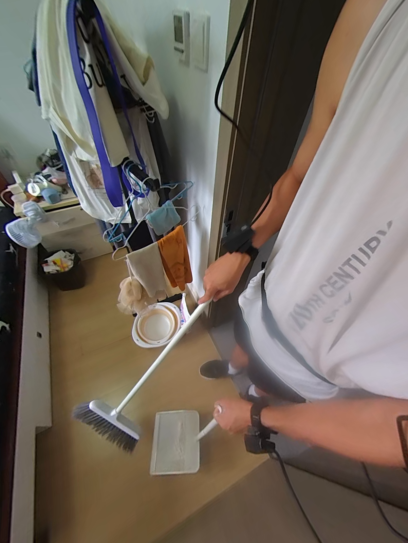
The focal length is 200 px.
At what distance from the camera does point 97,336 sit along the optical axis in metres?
1.319

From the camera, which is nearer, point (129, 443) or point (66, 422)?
point (129, 443)

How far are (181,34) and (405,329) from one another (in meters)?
0.814

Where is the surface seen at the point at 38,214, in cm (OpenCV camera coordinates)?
(-101.3, -34.9, 125.2)

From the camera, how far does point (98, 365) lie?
125.1cm

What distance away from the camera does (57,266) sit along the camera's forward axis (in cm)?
141.5

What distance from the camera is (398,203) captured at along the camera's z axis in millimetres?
190

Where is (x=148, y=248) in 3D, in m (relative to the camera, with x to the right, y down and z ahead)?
(-0.212, -0.088, 0.774)

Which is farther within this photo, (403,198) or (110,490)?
(110,490)

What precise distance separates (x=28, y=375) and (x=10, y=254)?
709mm

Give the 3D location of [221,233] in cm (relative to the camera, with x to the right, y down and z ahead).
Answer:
(6.2, -13.7, 73.5)

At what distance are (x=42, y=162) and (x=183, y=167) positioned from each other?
1176mm

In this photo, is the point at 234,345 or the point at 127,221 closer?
the point at 127,221

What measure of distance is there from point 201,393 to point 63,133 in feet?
4.633

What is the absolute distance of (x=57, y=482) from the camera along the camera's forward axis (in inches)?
37.58

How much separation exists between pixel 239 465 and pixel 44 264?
5.486ft

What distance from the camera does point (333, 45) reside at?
225 millimetres

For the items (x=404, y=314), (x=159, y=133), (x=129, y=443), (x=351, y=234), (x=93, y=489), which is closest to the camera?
(x=404, y=314)

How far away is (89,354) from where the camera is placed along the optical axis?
49.32 inches

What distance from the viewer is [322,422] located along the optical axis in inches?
13.52

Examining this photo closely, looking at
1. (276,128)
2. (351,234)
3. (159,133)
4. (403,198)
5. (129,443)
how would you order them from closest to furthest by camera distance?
1. (403,198)
2. (351,234)
3. (276,128)
4. (159,133)
5. (129,443)

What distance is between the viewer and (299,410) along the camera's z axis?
0.387 meters

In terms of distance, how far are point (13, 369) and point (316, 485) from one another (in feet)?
4.209
